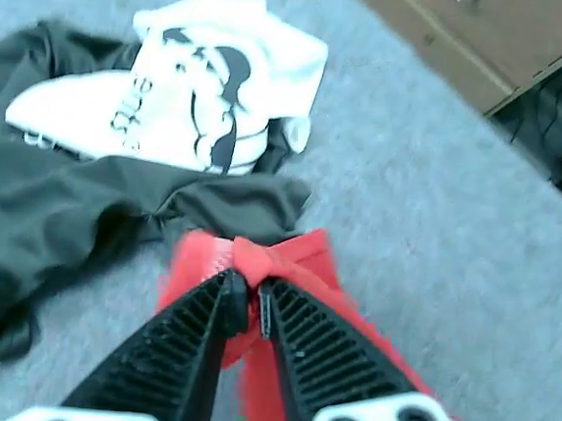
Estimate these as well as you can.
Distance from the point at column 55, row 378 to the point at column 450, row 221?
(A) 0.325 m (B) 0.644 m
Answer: (A) 0.325 m
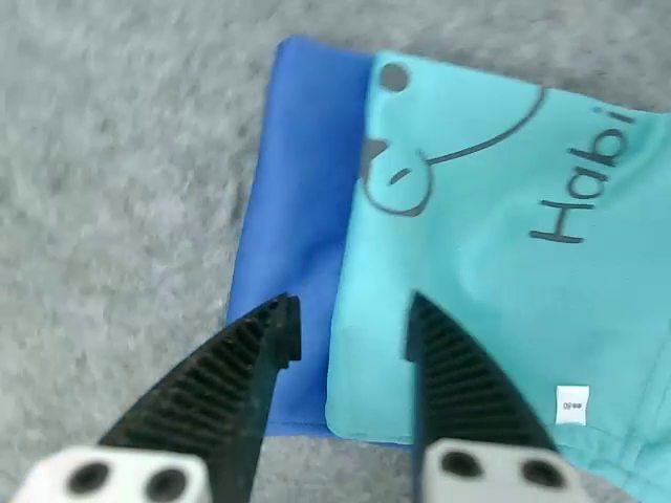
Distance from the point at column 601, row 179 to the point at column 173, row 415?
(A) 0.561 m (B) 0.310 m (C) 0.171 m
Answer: (C) 0.171 m
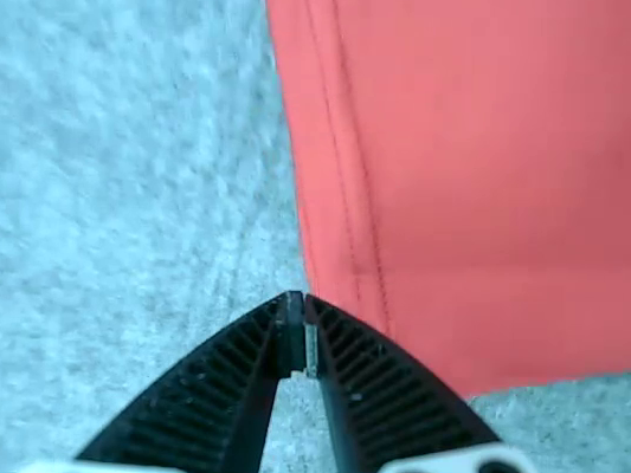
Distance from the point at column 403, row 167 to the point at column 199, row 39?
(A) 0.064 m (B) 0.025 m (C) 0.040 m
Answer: (A) 0.064 m
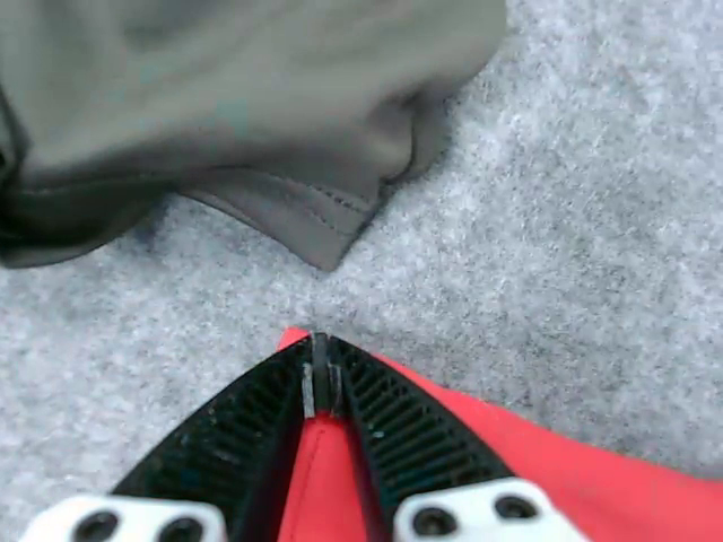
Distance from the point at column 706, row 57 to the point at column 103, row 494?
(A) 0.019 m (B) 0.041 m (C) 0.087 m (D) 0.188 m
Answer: (D) 0.188 m
